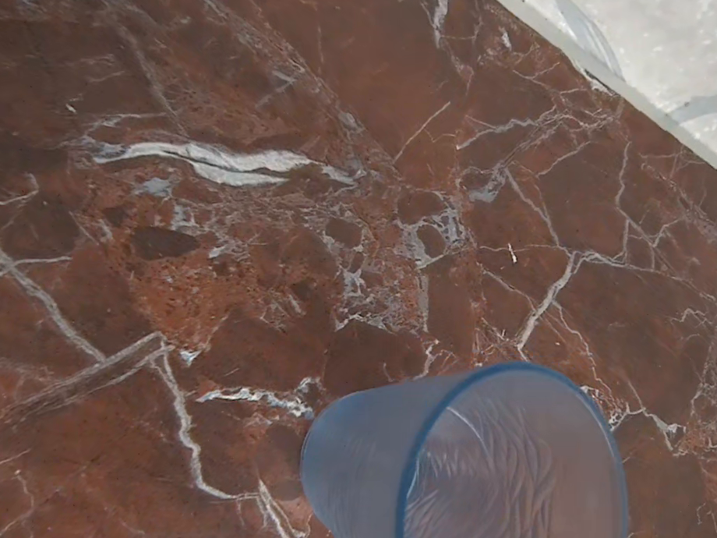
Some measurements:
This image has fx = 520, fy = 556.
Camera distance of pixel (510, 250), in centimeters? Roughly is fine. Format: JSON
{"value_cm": 33}
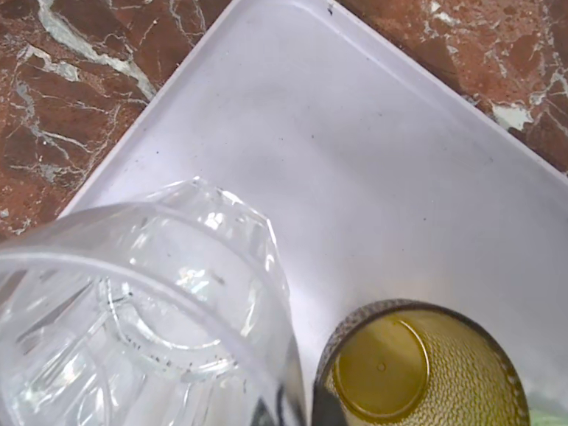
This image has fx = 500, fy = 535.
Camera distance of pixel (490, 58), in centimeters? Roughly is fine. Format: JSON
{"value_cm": 27}
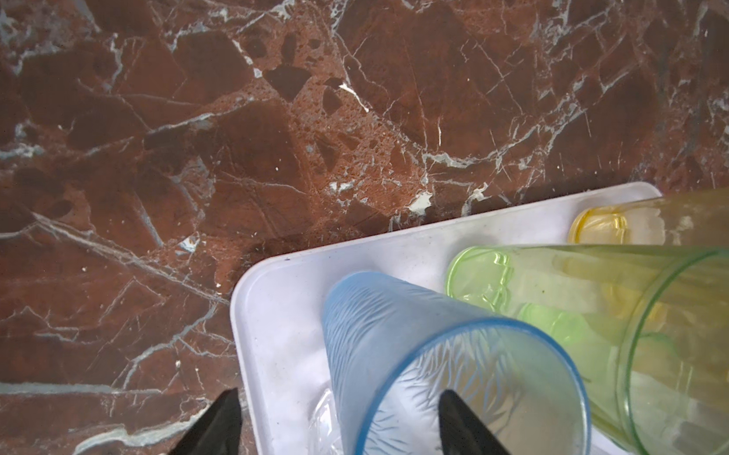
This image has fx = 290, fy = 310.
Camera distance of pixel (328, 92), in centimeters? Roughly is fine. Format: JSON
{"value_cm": 22}
